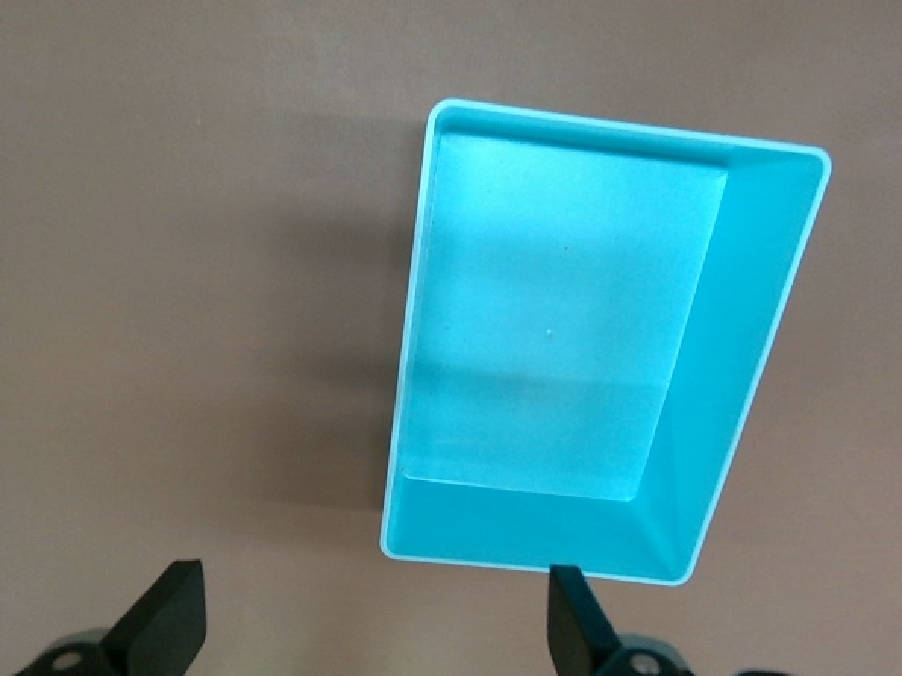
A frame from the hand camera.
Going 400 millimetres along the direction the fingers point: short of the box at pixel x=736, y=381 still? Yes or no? No
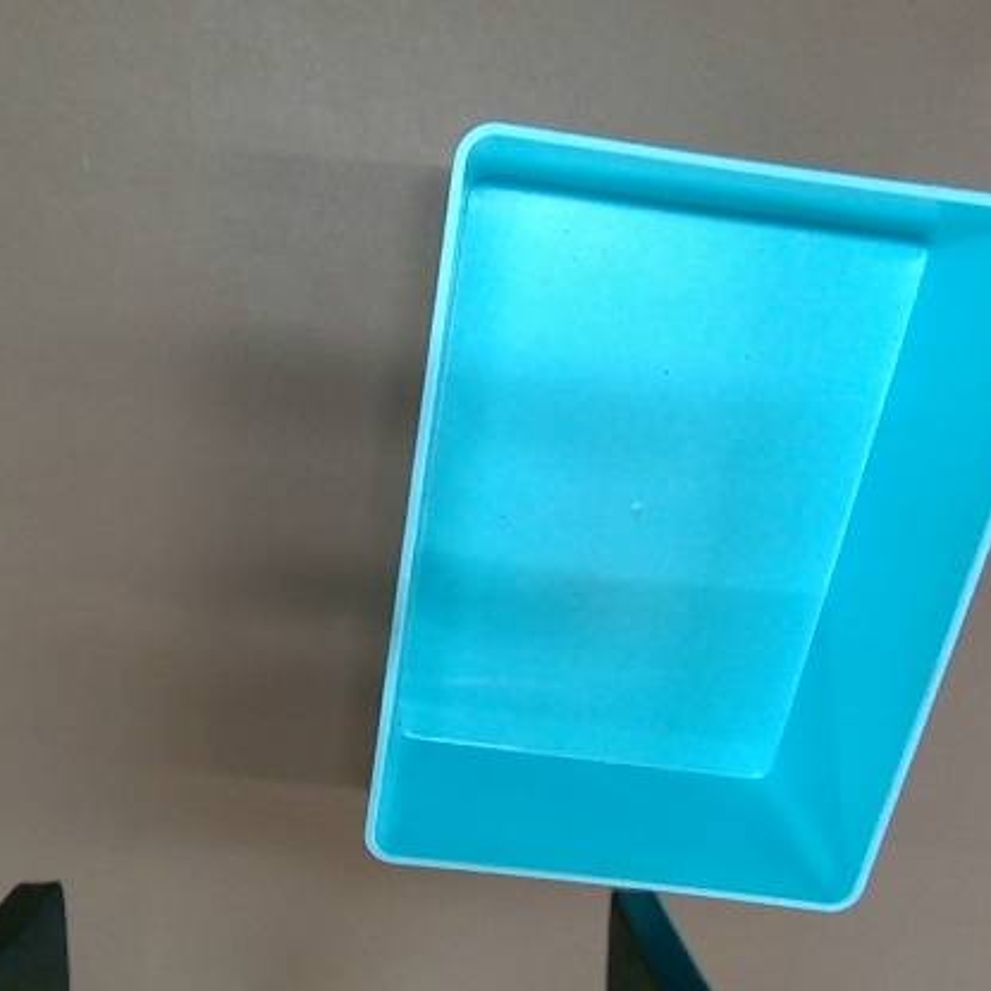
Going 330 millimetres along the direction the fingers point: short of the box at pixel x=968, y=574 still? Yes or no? No
